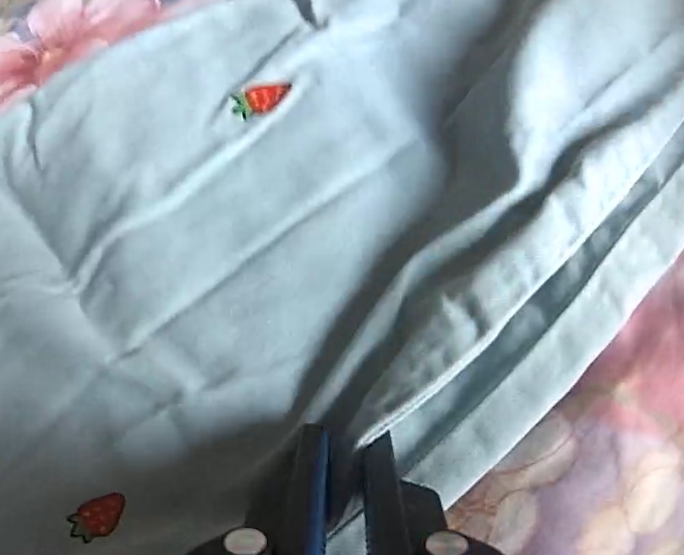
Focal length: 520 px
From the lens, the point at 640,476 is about 12cm away.
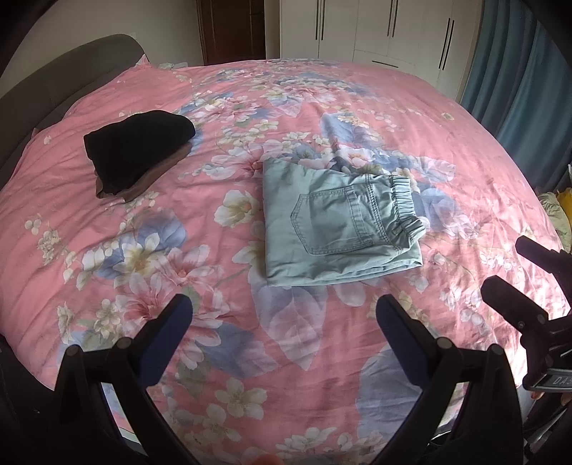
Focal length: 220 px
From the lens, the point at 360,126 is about 51cm away.
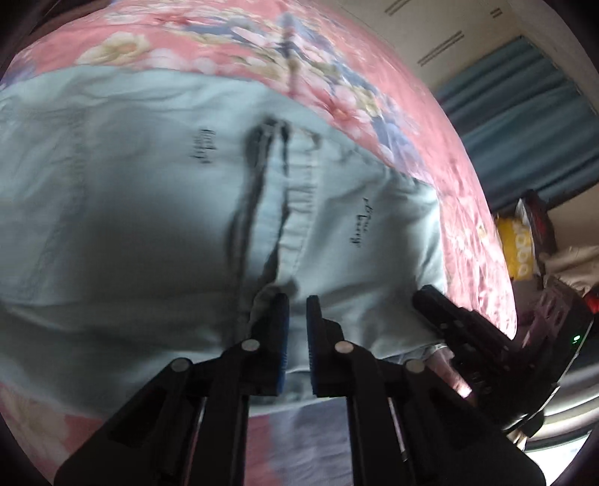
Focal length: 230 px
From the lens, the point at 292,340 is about 12cm away.
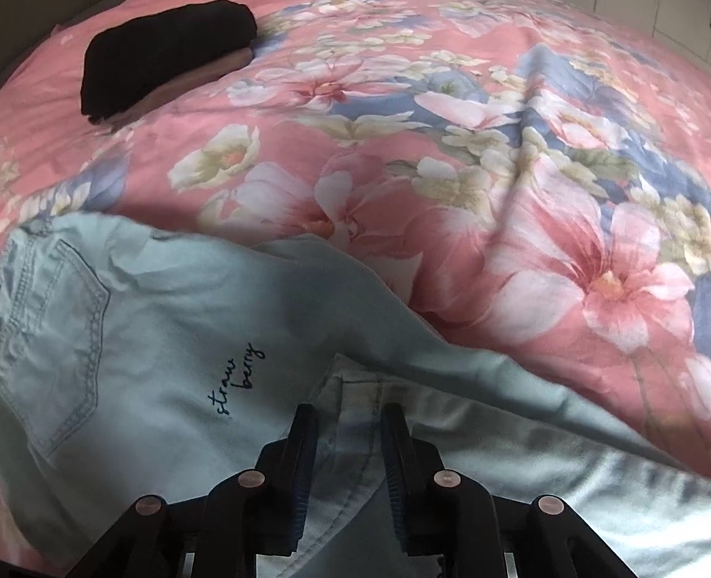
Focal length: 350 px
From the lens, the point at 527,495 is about 9cm away.
